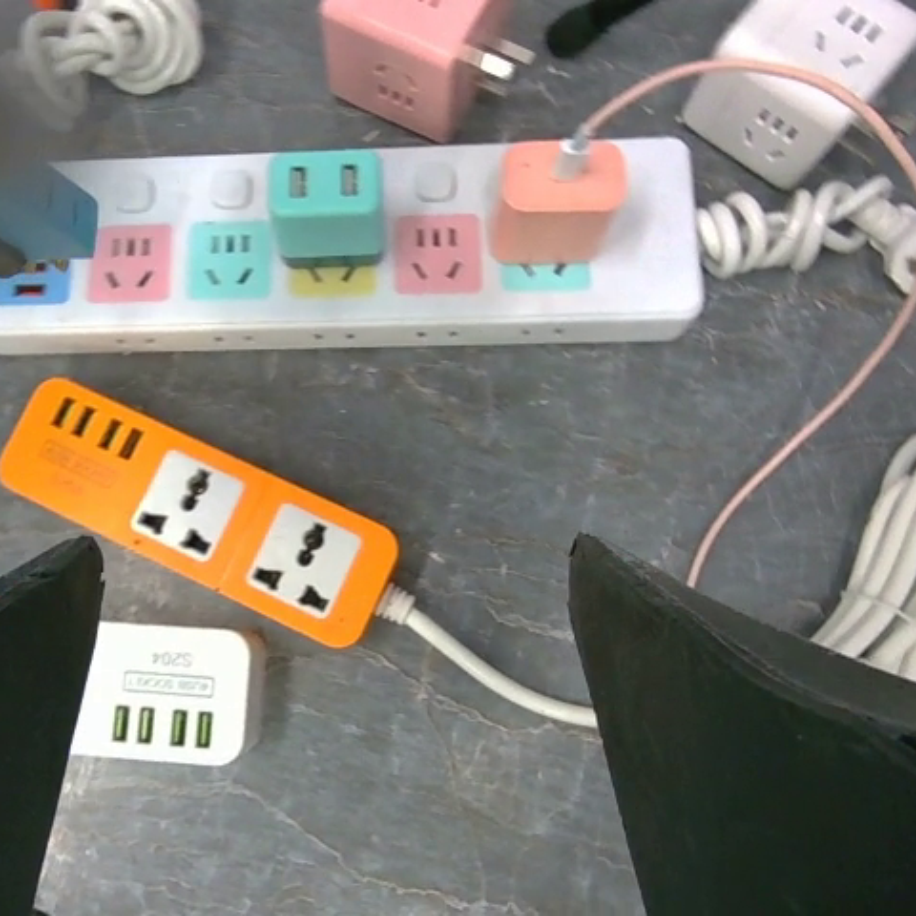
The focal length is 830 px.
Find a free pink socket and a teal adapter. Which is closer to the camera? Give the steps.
Free pink socket: at (132, 258), depth ≈ 33.8 cm
Teal adapter: at (325, 201), depth ≈ 28.7 cm
Depths: 28.7 < 33.8
Closer: teal adapter
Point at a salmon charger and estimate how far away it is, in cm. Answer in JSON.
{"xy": [562, 191], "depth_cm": 28.3}
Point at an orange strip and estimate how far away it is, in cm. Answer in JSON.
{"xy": [195, 506], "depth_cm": 31.5}
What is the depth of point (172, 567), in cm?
31.1
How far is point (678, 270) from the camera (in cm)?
31.8
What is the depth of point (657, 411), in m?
0.339
